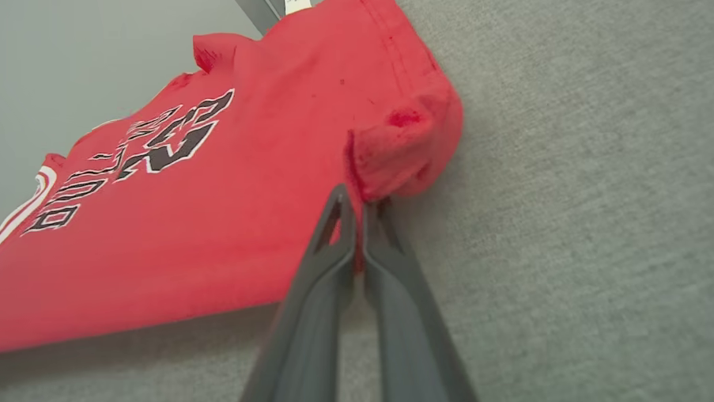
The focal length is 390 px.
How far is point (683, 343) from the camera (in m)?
0.088
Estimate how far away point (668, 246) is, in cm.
10.1
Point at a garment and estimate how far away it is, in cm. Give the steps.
Pixel: (156, 236)
Opposite edges: (0, 350), (414, 32)
Span in the image = sqrt((414 - 0)**2 + (350 - 32)**2) = 522 px
Actual span ~ 25.9 cm
Distance from the camera = focal length * actual span / span in the image = 390 * 25.9 / 522 = 19.4 cm
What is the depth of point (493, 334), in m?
0.108
